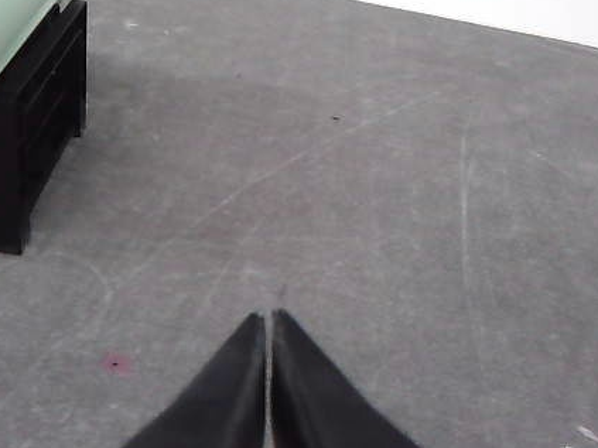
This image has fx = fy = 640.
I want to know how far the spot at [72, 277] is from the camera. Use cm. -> 28.2 centimetres.
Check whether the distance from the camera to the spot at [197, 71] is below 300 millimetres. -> Nope.
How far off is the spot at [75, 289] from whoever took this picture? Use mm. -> 277 millimetres.
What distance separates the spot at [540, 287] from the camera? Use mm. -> 348 millimetres.
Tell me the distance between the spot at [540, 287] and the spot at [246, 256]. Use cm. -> 15.7 centimetres.
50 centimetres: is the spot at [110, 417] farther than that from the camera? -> Nope.
